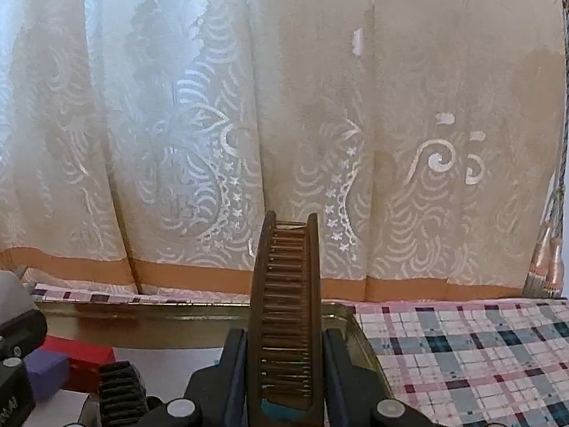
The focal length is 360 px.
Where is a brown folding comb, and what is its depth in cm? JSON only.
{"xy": [285, 323], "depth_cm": 11.5}
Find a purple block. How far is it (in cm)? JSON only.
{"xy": [48, 368], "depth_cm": 17.8}
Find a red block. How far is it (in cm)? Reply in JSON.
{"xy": [87, 357], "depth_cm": 21.1}
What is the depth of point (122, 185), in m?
0.331
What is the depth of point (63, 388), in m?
0.198
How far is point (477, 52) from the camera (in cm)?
24.6
